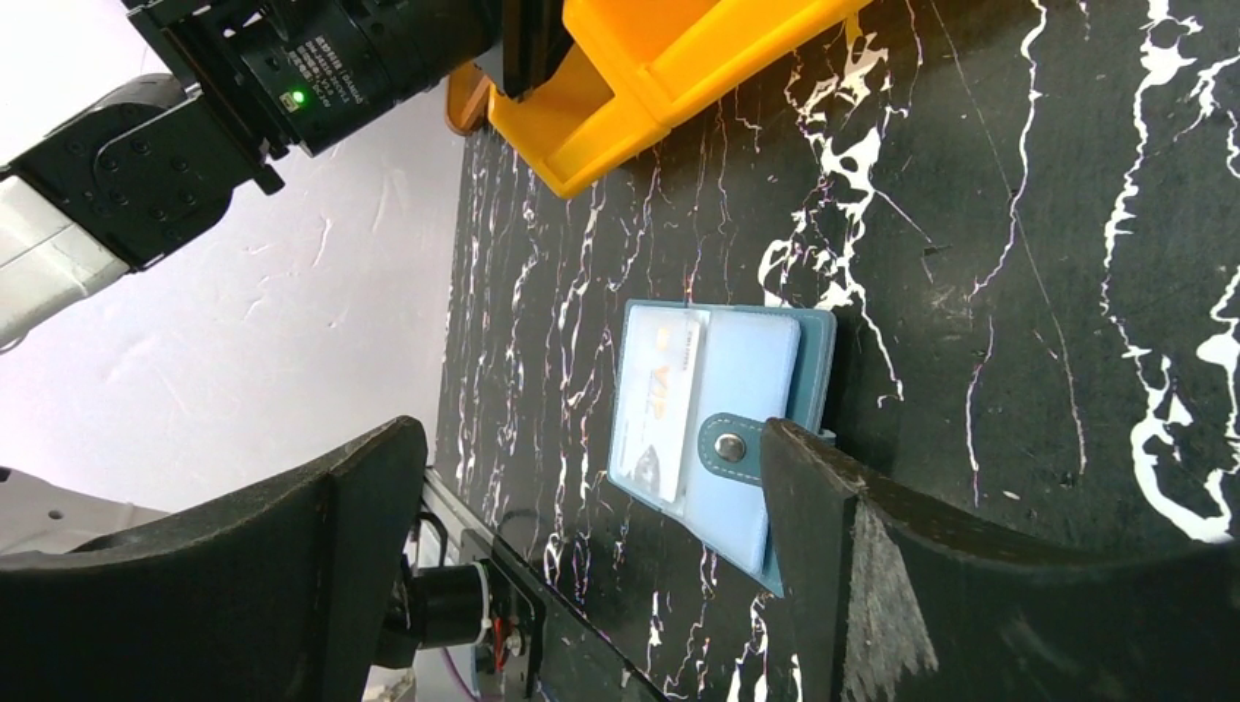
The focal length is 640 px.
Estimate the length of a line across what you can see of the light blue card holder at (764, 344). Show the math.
Actual span: about 9.8 cm
Opposite edges: (700, 537), (733, 308)
Span in the image = sqrt((733 - 700)^2 + (537 - 308)^2) = 231 px
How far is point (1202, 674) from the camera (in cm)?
4.2
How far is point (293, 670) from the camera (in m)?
0.089
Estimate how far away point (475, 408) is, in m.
0.624
